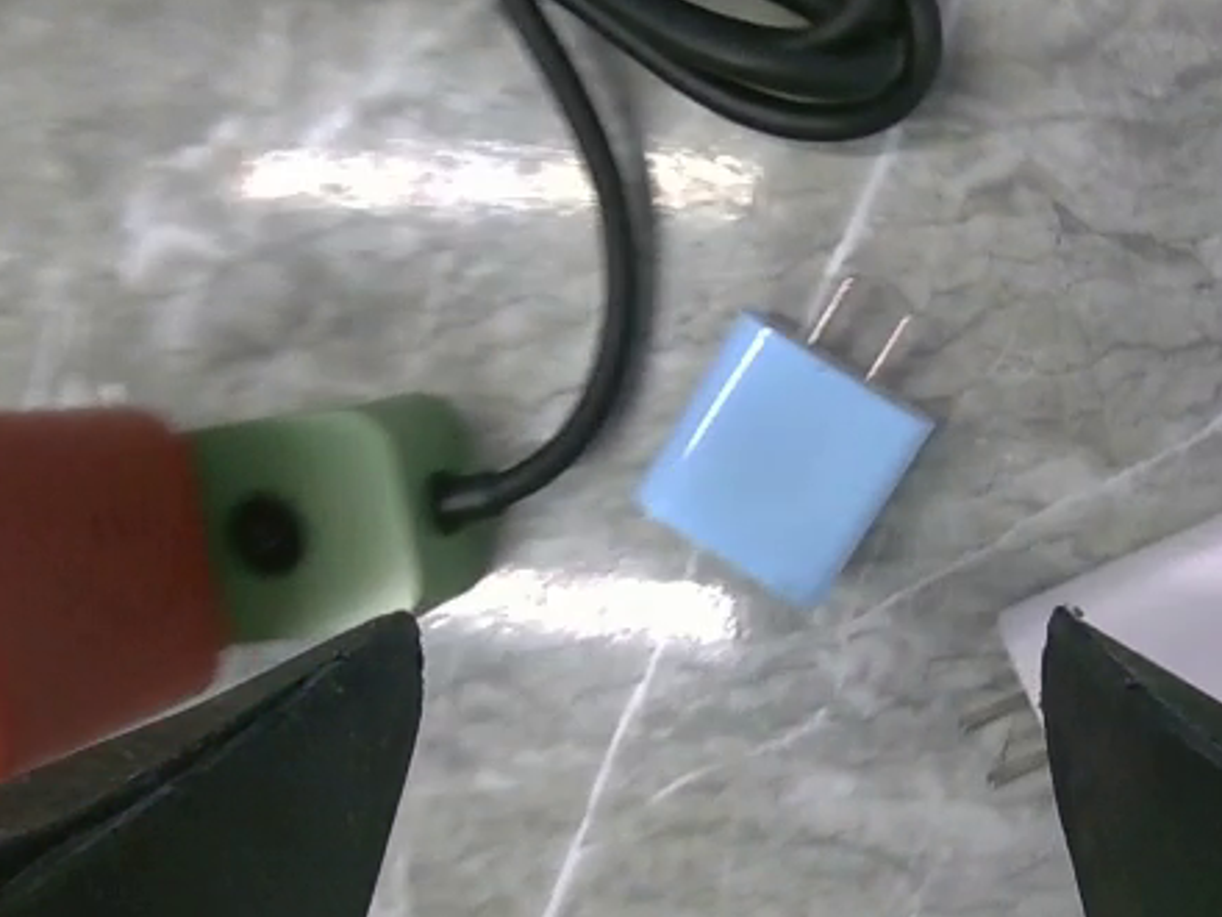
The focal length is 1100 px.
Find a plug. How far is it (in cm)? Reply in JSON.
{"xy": [787, 454], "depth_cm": 20.0}
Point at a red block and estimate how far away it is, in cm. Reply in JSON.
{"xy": [34, 593], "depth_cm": 16.7}
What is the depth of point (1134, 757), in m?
0.11
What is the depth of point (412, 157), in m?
0.23
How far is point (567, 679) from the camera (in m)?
0.24
